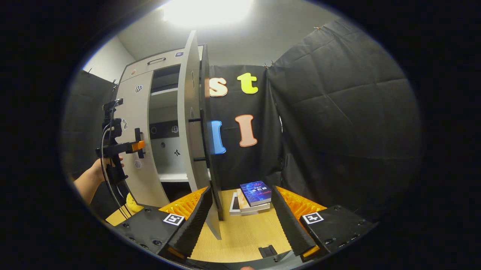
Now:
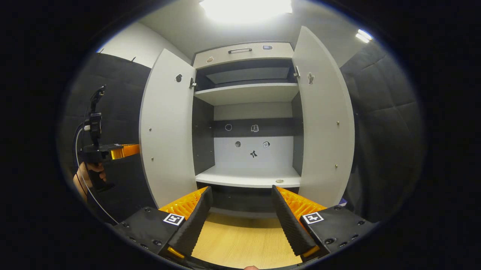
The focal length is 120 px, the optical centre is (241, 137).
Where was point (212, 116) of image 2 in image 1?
hidden
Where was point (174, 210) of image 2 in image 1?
on the gripper
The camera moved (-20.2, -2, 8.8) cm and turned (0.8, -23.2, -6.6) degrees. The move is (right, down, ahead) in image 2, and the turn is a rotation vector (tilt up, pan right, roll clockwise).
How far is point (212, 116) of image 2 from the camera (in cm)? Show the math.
Same point in image 1: hidden, so can't triangulate
Estimated depth ≈ 77.0 cm
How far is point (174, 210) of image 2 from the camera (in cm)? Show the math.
Same point in image 1: it moves with the camera, so can't triangulate
Estimated depth ≈ 7.5 cm
